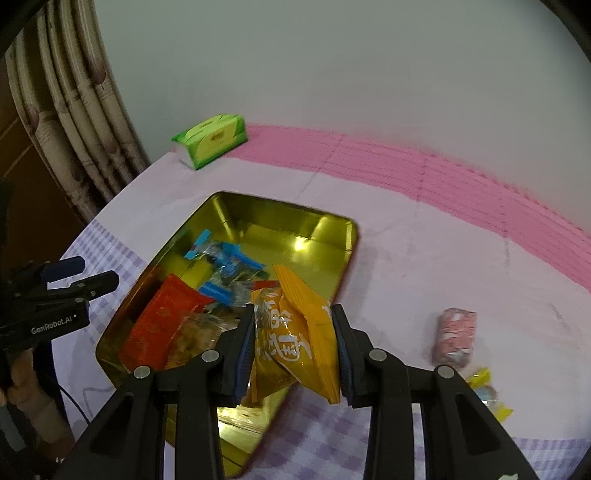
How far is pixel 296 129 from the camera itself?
1.522 feet

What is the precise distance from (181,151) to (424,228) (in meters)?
0.449

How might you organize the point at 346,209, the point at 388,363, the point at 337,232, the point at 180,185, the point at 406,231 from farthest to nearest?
the point at 180,185, the point at 346,209, the point at 406,231, the point at 337,232, the point at 388,363

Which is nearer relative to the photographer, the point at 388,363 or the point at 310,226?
the point at 388,363

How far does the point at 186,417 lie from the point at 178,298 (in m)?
0.176

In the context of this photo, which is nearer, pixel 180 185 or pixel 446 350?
pixel 446 350

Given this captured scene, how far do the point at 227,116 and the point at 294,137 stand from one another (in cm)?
14.9

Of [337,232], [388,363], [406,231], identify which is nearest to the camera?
[388,363]

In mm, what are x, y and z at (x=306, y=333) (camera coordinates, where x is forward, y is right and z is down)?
(90, 4, 38)

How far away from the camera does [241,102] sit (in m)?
0.487

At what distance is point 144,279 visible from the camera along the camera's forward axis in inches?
7.89

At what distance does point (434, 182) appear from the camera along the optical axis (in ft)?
1.010

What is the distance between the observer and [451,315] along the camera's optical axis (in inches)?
6.43

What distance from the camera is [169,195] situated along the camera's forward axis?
371 millimetres

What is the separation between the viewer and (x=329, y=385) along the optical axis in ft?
0.244

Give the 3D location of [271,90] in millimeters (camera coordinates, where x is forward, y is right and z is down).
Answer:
(429, -49, -322)

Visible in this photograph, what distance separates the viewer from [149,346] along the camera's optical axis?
168 millimetres

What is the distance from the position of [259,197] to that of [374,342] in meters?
0.183

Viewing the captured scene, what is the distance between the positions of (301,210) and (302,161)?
0.589 feet

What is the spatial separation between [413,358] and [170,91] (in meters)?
0.851

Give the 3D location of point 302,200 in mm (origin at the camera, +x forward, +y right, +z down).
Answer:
(310, 10, -52)

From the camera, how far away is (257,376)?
8.9cm

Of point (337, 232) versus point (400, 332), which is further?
point (337, 232)
